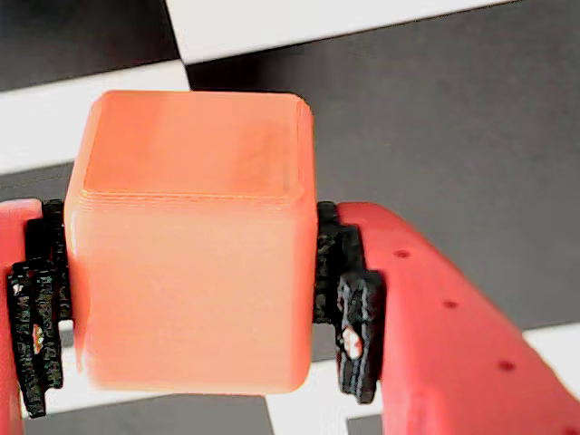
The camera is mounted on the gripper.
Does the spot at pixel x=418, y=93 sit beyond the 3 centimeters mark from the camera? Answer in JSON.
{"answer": true}
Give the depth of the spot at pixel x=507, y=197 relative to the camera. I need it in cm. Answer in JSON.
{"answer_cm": 7.6}
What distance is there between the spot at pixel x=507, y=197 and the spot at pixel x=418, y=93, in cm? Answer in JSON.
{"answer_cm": 1.9}
